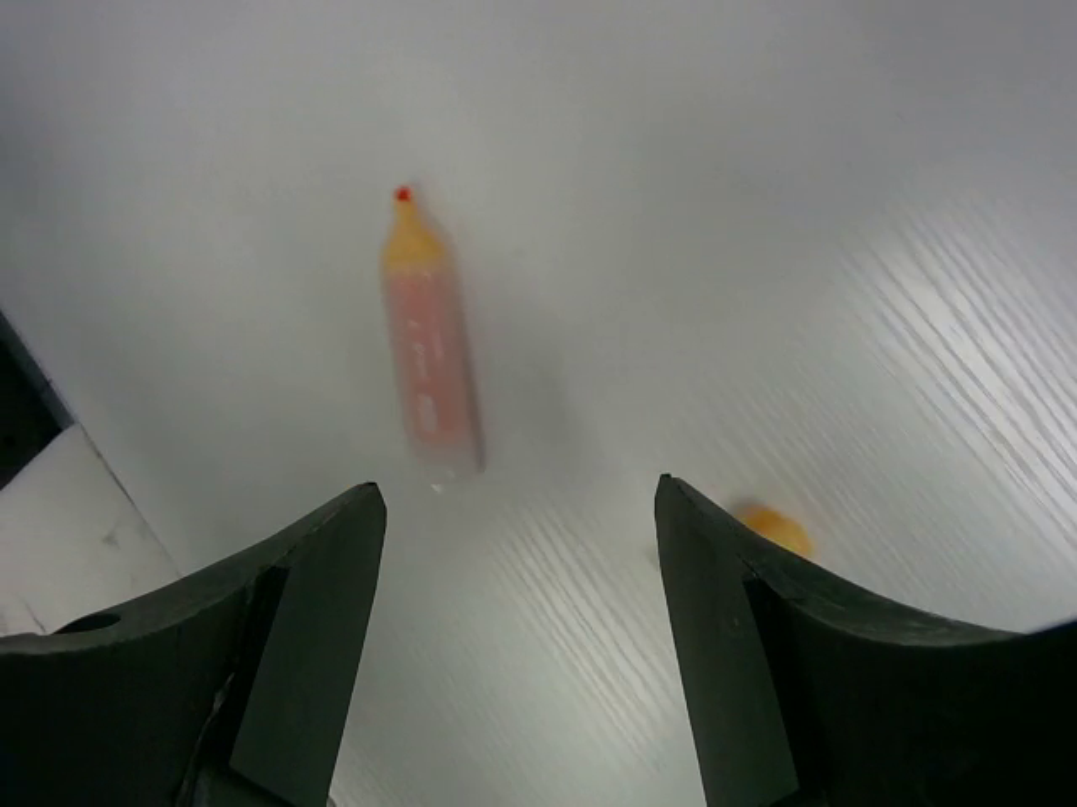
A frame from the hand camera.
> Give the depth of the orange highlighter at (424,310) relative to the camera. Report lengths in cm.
about 22.9 centimeters
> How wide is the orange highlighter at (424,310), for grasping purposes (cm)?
about 2.7 centimeters
